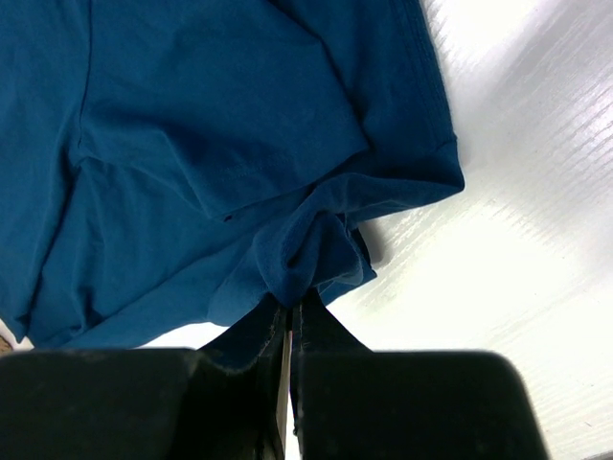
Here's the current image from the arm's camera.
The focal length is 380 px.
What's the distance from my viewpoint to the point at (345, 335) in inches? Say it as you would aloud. Three inches
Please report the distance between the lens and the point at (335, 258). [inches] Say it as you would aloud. Six inches
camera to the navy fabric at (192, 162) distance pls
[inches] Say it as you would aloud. Nine inches
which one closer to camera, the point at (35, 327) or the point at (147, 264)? The point at (147, 264)
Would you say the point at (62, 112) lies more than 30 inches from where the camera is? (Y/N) N
